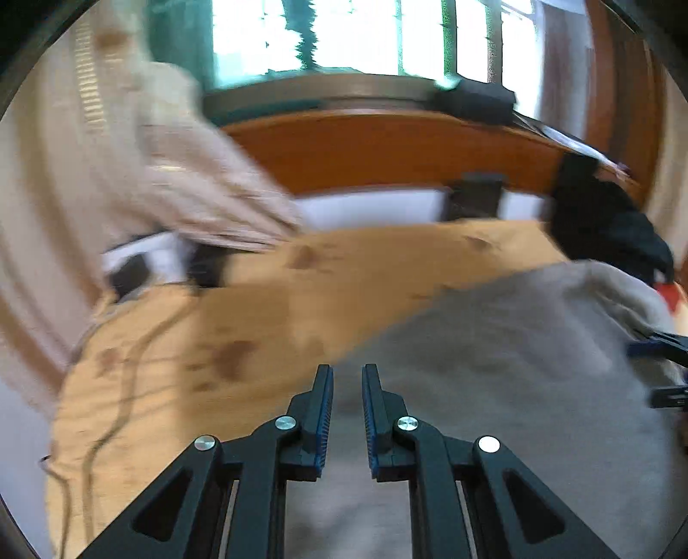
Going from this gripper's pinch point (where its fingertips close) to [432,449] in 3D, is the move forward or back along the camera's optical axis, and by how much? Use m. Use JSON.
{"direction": "back", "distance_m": 0.064}

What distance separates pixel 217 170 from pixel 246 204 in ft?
0.171

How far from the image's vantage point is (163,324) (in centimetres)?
23.2

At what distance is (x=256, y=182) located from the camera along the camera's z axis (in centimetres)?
26.3

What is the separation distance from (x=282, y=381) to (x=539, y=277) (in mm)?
305

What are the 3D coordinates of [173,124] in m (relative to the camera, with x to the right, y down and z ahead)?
(-0.181, -0.185, 0.183)

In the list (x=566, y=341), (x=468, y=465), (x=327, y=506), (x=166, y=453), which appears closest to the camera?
(x=468, y=465)

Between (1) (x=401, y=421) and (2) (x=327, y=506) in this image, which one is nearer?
(1) (x=401, y=421)

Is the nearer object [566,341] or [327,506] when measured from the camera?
[327,506]

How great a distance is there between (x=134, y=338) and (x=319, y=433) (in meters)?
0.264

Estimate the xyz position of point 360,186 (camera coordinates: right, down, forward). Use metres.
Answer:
(0.018, -0.159, 0.339)

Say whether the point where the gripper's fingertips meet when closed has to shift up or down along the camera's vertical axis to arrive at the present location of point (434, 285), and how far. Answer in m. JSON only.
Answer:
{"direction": "up", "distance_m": 0.052}

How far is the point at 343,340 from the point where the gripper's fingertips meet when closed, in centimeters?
8.7

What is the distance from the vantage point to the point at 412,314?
0.731 ft

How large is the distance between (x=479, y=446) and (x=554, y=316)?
0.784 feet

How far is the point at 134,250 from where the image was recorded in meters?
0.274

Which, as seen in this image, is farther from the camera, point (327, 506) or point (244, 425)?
point (244, 425)

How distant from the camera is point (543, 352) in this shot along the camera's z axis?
0.188 meters

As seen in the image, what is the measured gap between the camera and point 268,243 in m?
0.314

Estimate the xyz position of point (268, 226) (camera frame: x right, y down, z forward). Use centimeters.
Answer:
(-9.3, -9.1, 29.7)

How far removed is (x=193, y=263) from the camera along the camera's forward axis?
0.843 ft

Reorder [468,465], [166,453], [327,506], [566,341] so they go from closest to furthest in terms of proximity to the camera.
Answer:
[468,465]
[327,506]
[166,453]
[566,341]

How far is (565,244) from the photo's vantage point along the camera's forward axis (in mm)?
326

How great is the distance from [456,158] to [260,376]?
37.4 cm

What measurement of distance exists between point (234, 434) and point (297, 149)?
30.8 centimetres

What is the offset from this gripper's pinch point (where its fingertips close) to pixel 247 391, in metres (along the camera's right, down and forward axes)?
(-0.075, 0.033, 0.053)

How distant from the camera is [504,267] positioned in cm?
28.3
